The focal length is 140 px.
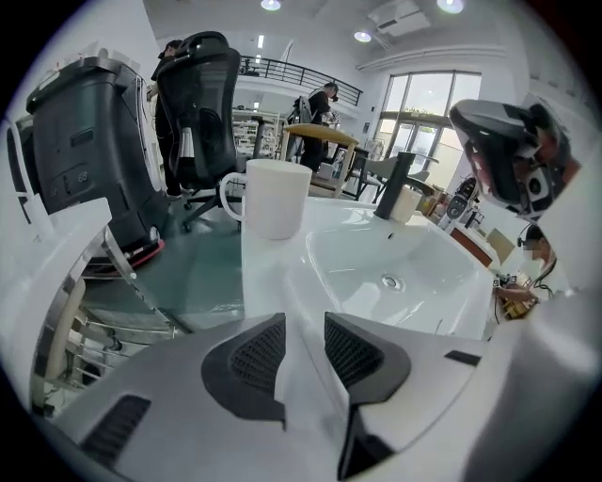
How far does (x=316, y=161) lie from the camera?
71.78 inches

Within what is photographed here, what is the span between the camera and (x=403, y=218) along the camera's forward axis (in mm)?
349

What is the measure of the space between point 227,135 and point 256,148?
239mm

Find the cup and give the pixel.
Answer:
(275,197)

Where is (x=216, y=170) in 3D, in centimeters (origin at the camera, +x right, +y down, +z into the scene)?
(-44.9, -37.7, 63.2)

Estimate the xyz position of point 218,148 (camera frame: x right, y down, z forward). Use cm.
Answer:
(-42.6, -48.1, 58.3)

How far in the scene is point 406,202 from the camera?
0.32 m

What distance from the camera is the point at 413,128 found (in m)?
2.96

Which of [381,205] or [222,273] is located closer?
[381,205]

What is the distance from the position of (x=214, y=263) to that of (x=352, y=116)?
21.234 ft

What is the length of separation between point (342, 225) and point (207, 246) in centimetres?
82.2

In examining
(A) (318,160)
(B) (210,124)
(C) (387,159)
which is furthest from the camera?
(A) (318,160)

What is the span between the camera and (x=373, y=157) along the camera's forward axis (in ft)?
13.62

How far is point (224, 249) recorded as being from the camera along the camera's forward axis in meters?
0.79

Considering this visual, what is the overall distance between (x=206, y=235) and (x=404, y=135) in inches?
225.39

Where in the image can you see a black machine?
(79, 141)

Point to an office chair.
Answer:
[192, 103]

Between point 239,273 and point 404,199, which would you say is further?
point 239,273

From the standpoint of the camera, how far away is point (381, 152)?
4049 millimetres

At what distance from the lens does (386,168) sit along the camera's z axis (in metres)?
1.23
